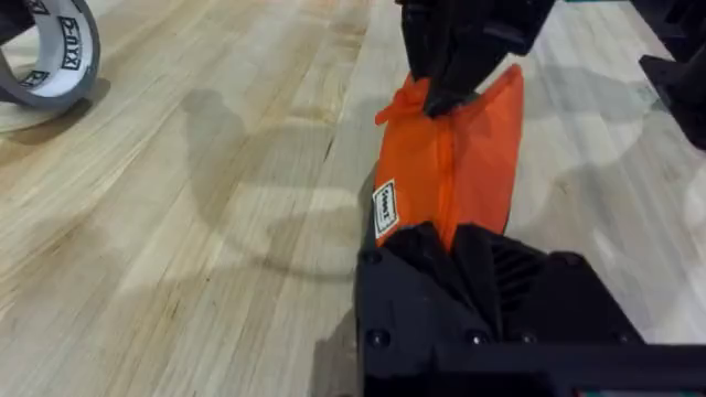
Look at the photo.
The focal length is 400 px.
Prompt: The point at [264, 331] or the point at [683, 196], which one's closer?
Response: The point at [264, 331].

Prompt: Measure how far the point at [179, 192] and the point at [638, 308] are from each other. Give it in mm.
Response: ~334 mm.

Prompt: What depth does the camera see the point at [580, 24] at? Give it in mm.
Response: ~623 mm.

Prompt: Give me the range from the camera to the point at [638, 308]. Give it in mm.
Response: ~282 mm.

